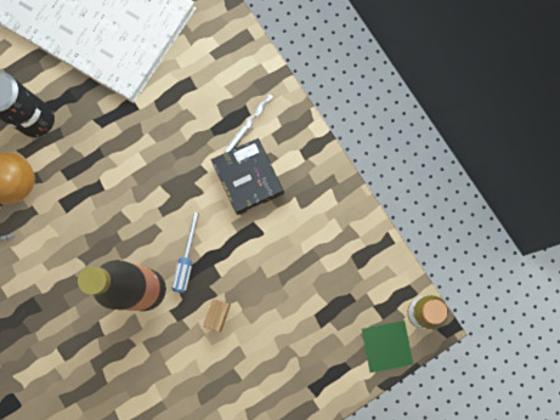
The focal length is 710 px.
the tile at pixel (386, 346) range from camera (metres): 0.988
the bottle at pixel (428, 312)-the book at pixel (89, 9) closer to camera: bottle
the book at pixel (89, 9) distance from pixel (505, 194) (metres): 0.952
